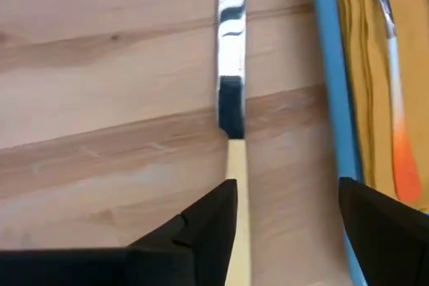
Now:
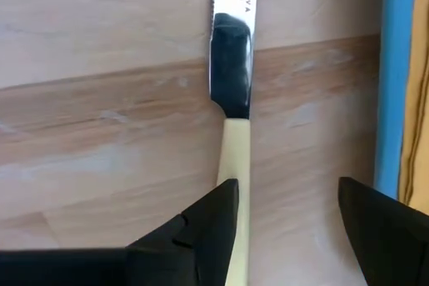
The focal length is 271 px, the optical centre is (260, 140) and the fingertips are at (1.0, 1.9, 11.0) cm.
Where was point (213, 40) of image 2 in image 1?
[220, 89]
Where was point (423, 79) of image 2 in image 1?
[368, 113]
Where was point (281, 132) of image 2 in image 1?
[270, 153]
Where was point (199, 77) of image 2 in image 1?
[210, 118]
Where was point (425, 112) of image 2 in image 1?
[374, 137]
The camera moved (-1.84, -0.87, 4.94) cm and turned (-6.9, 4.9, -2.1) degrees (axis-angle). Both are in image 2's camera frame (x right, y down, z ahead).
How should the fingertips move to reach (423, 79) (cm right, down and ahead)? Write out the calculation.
In image 1: (368, 113)
Lens distortion: small
Without the rotation = (368, 113) rotated by (6.9, -4.9, 2.1) degrees = (345, 84)
Parallax in x = 345 − 423 = -78 px
Pixels from centre = 345 − 260 = 85 px
Depth = (focal length × move right − pixels from centre × move ahead) ÷ parallax = (271 × (-1.84) − 85 × 4.94) ÷ (-78) = (-498.64 − 419.9) ÷ (-78) = -918.54 ÷ (-78) = 11.8 cm
Right of the camera = (x − centre x) × depth ÷ focal length = (423 − 260) × 11.8 ÷ 271 = 7.1 cm
Down from the camera = (y − centre y) × depth ÷ focal length = (79 − 140) × 11.8 ÷ 271 = -2.7 cm
Offset = (right, down, depth) − fingertips = (7.1, -2.7, 11.8) − (1.0, 1.9, 11.0) = (6.1, -4.6, 0.8) cm
Is that point where the fingertips would close? no
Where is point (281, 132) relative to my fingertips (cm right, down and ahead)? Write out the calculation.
In image 1: (270, 153)
Lens distortion: small
Without the rotation = (270, 153) rotated by (6.9, -4.9, 2.1) degrees = (247, 120)
Parallax in x = 247 − 281 = -34 px
Pixels from centre = 247 − 260 = -13 px
Depth = (focal length × move right − pixels from centre × move ahead) ÷ parallax = (271 × (-1.84) − (-13) × 4.94) ÷ (-34) = (-498.64 − (-64.22)) ÷ (-34) = -434.42 ÷ (-34) = 12.8 cm
Right of the camera = (x − centre x) × depth ÷ focal length = (281 − 260) × 12.8 ÷ 271 = 1.0 cm
Down from the camera = (y − centre y) × depth ÷ focal length = (132 − 140) × 12.8 ÷ 271 = -0.4 cm
Offset = (right, down, depth) − fingertips = (1.0, -0.4, 12.8) − (1.0, 1.9, 11.0) = (0.0, -2.3, 1.8) cm
Is that point where the fingertips would close? no
